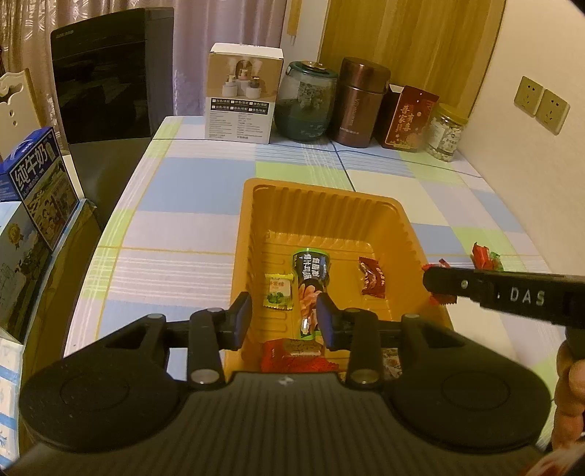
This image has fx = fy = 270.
> What is the true 3D distance from point x=115, y=175 to point x=166, y=28?
Roughly 48.4cm.
> how far between point x=90, y=146 and point x=162, y=302
Roughly 68.2cm.
> So which is further, point x=90, y=146 or point x=162, y=302?
Point x=90, y=146.
> Say which is nearer to the lens: point x=333, y=85 or point x=203, y=233.
Point x=203, y=233.
